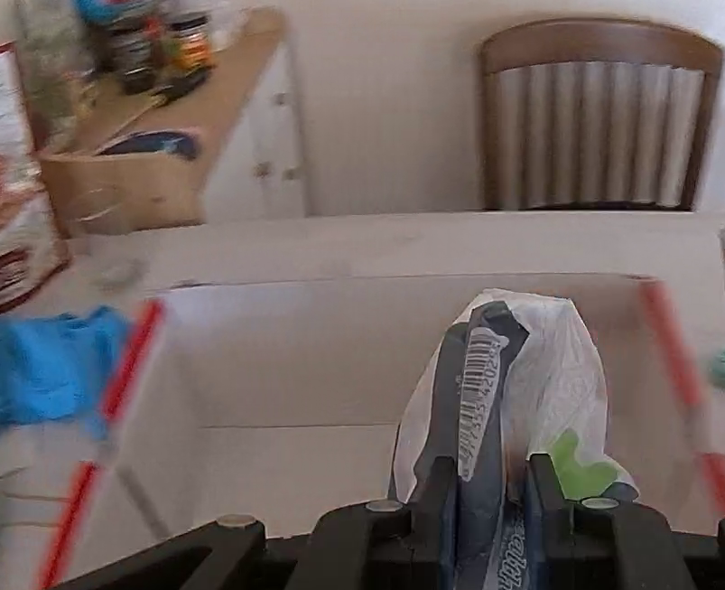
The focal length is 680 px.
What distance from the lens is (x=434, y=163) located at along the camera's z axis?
130.1cm

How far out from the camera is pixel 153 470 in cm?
34.9

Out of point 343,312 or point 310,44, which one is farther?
point 310,44

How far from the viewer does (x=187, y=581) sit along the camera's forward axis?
7.9cm

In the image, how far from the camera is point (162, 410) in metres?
0.371

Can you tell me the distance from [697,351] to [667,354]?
0.174 meters

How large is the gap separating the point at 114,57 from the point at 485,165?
658 mm

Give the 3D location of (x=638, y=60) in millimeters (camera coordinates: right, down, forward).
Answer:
(467, -416, 1060)

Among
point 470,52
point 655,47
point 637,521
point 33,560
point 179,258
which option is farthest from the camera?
point 470,52

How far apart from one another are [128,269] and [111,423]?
0.978 feet

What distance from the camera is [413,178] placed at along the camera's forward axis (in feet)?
4.345

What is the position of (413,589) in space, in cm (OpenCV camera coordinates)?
(0.7, 4.4, 9.6)

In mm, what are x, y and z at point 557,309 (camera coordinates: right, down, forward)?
(44, 3, 150)

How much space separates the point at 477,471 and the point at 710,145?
3.968 ft

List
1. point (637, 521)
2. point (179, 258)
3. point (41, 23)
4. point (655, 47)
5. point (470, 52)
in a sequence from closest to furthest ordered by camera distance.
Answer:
point (637, 521) < point (179, 258) < point (41, 23) < point (655, 47) < point (470, 52)

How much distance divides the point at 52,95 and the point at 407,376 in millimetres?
644

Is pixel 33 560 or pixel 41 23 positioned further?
pixel 41 23

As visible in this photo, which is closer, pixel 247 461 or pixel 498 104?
pixel 247 461

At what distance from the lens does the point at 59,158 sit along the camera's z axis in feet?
2.066

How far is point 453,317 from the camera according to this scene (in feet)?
1.228

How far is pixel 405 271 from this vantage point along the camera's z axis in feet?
1.839

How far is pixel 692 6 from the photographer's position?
1.073m

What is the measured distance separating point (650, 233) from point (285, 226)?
0.338m
